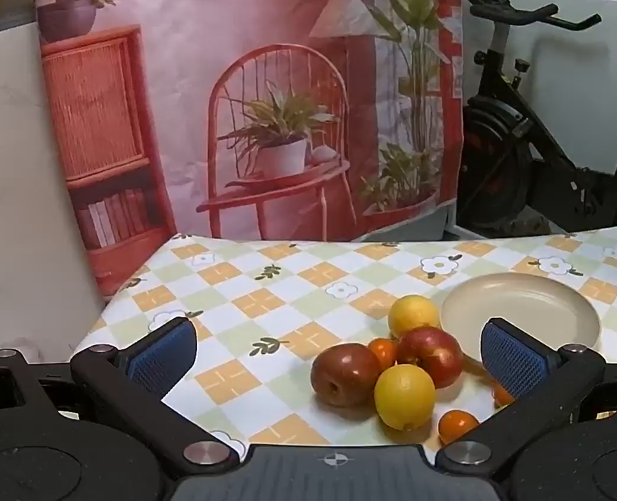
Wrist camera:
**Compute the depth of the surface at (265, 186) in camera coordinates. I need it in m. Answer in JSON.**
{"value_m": 1.113}

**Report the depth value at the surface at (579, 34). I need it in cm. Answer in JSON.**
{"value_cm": 126.5}

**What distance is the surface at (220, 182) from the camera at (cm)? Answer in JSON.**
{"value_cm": 103.8}

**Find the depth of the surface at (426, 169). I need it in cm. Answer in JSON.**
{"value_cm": 143.2}

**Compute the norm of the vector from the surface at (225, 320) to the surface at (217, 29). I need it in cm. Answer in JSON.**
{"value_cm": 66.5}

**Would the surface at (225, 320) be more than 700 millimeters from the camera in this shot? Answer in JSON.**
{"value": false}

